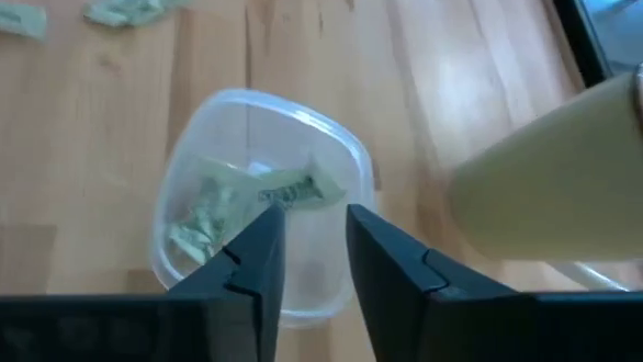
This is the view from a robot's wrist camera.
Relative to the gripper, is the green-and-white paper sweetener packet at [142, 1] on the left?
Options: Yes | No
Yes
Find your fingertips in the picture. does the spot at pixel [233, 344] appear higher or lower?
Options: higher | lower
lower
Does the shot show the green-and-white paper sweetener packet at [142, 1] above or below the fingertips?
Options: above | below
above
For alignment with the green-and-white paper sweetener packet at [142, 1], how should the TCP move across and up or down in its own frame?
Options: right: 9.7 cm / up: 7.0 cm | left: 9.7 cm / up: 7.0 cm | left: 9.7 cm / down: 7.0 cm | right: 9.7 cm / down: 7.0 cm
left: 9.7 cm / up: 7.0 cm
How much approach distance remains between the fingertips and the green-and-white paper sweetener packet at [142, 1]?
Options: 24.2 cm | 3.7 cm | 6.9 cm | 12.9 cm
12.9 cm
